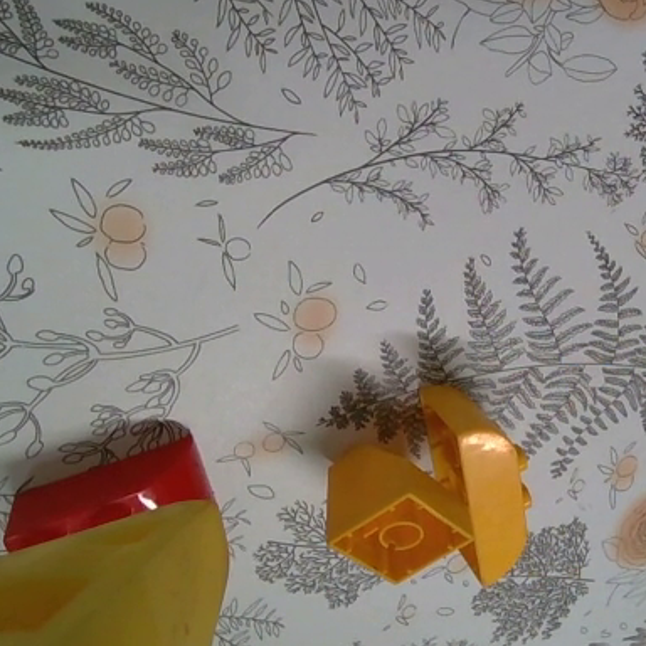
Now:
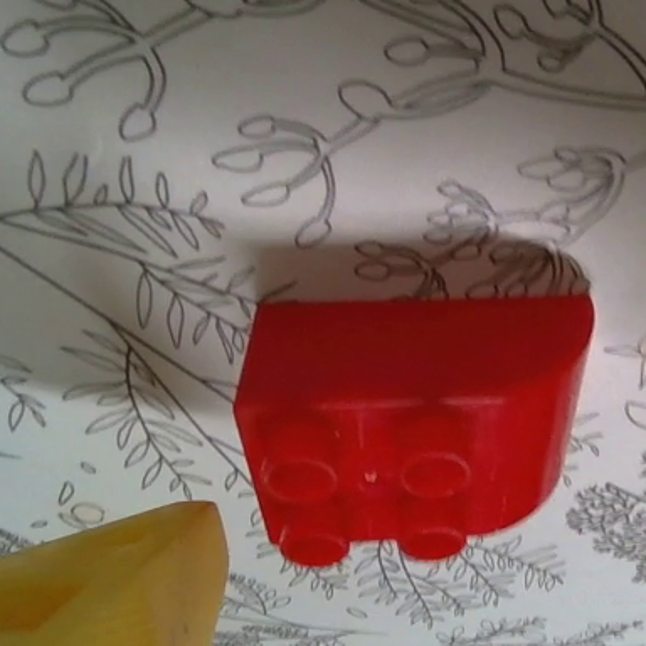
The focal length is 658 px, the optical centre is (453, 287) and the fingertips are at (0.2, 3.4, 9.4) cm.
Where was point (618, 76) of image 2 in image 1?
[152, 341]
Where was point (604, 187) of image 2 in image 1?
[171, 385]
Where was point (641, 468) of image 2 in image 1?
[282, 524]
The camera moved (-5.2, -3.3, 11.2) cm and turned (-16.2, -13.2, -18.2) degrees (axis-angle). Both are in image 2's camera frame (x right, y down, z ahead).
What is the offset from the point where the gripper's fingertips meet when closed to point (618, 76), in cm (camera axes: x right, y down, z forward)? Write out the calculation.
Match in image 1: (152, 341)
Lens distortion: small
With the camera's turn undone = (152, 341) rotated by (16.2, 13.2, 18.2) degrees = (339, 88)
Disparity in x = 339 - 618 = -279 px
Pixels from centre = 339 - 453 = -114 px
Depth = (focal length * move right - pixels from centre * move ahead) / disparity = (658 * (-5.2) - (-114) * 11.2) / (-279) = (-3421.6 - (-1276.8)) / (-279) = -2144.8 / (-279) = 7.7 cm
Right of the camera = (x - centre x) * depth / focal length = (618 - 453) * 7.7 / 658 = 1.9 cm
Down from the camera = (y - centre y) * depth / focal length = (76 - 287) * 7.7 / 658 = -2.5 cm
From the fingertips = (right, down, depth) - fingertips = (1.9, -2.5, 7.7) - (0.2, 3.4, 9.4) = (1.7, -5.9, -1.7) cm
Between the fingers? no
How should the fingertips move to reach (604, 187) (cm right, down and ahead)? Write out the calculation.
Match in image 1: (171, 385)
Lens distortion: small
With the camera's turn undone = (171, 385) rotated by (16.2, 13.2, 18.2) degrees = (346, 135)
Disparity in x = 346 - 604 = -258 px
Pixels from centre = 346 - 453 = -107 px
Depth = (focal length * move right - pixels from centre * move ahead) / disparity = (658 * (-5.2) - (-107) * 11.2) / (-258) = (-3421.6 - (-1198.4)) / (-258) = -2223.2 / (-258) = 8.6 cm
Right of the camera = (x - centre x) * depth / focal length = (604 - 453) * 8.6 / 658 = 2.0 cm
Down from the camera = (y - centre y) * depth / focal length = (187 - 287) * 8.6 / 658 = -1.3 cm
From the fingertips = (right, down, depth) - fingertips = (2.0, -1.3, 8.6) - (0.2, 3.4, 9.4) = (1.8, -4.7, -0.8) cm
Between the fingers? no
